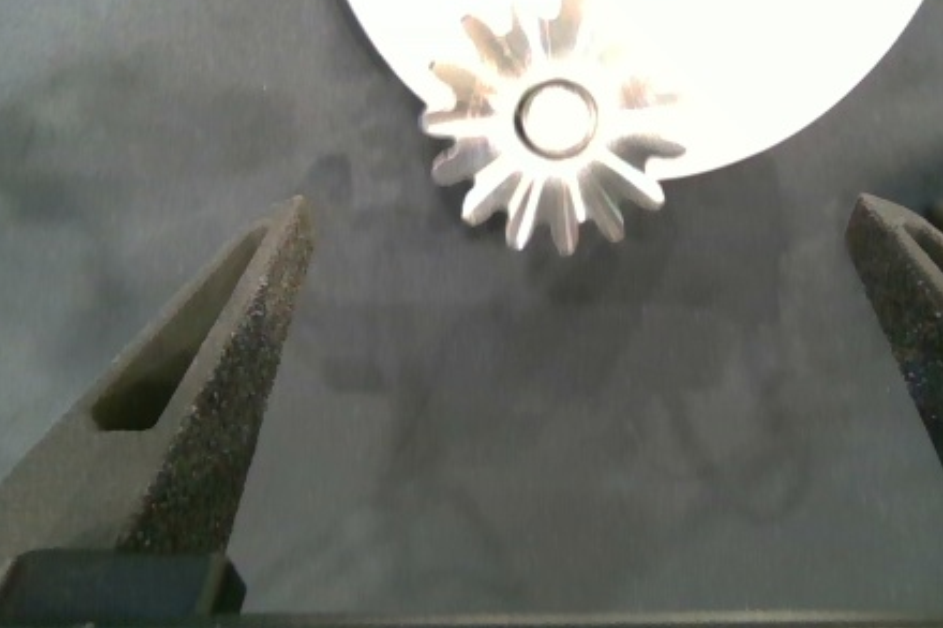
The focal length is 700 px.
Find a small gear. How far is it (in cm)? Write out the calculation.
Location: (556, 121)
Edges: (465, 198), (623, 56)
Span in the image = sqrt((623 - 465)^2 + (198 - 56)^2) = 212 px
Actual span: about 3.9 cm
Distance from the camera = focal length * actual span / span in the image = 700 * 3.9 / 212 = 12.9 cm
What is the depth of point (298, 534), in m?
0.207
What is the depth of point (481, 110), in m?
0.127
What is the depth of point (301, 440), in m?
0.196
